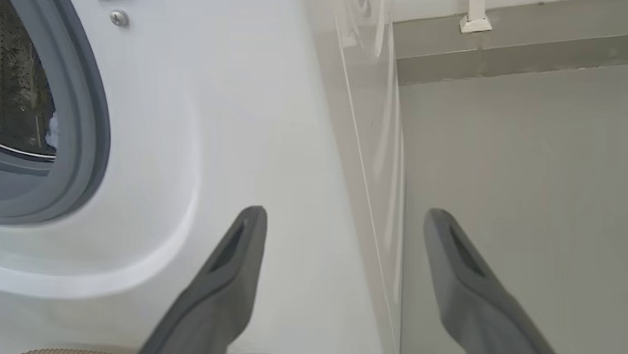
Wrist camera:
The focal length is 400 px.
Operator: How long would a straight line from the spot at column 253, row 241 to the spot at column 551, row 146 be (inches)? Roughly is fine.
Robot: 29 in or so.
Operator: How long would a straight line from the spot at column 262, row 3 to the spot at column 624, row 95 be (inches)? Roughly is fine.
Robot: 34 in or so.
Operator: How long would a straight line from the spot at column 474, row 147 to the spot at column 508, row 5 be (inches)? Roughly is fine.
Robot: 19 in or so.
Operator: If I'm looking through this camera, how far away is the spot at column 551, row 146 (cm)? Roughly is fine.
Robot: Maybe 69 cm.
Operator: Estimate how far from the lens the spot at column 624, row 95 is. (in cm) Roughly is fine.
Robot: It's 75 cm away.
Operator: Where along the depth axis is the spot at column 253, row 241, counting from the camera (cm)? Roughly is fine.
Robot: Maybe 9 cm.
